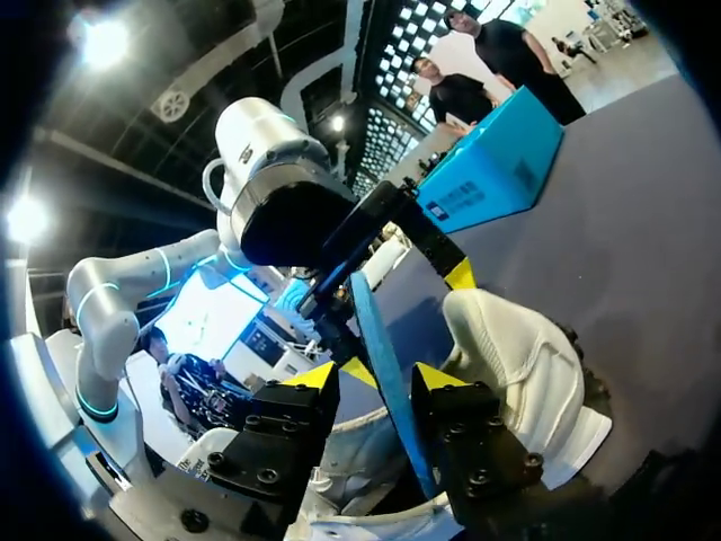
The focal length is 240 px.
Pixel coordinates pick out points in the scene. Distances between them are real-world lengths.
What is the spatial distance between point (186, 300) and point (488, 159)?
207.7 centimetres

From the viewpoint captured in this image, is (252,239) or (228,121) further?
(228,121)

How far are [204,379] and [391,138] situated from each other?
7.20 m

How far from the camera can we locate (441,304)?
37.6cm

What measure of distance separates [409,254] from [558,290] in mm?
657

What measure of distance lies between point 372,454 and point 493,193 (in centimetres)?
40.2

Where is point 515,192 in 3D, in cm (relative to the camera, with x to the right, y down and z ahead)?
(22.1, -13.6, 31.4)

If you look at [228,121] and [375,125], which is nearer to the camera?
[228,121]

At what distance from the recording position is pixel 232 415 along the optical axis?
1063mm

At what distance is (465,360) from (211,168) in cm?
34.4

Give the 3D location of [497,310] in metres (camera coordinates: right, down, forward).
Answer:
(0.045, 0.012, 0.079)

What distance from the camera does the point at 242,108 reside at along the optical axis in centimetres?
20.3

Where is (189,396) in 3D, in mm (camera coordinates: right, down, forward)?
(-1195, 762, 1021)

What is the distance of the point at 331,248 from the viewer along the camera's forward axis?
172 mm

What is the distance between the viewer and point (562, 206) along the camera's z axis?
238mm

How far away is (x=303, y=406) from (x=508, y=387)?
76 millimetres

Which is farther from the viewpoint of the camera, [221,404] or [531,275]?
[221,404]

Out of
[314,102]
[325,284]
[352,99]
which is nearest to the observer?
[325,284]

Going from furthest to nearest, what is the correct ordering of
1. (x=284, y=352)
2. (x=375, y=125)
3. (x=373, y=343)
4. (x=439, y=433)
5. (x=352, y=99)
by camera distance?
(x=375, y=125)
(x=352, y=99)
(x=284, y=352)
(x=373, y=343)
(x=439, y=433)

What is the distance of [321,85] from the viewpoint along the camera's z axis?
14.055ft

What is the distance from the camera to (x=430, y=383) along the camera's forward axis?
0.297 ft

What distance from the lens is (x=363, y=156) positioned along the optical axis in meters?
7.03

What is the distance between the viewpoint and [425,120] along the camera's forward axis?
532.4cm
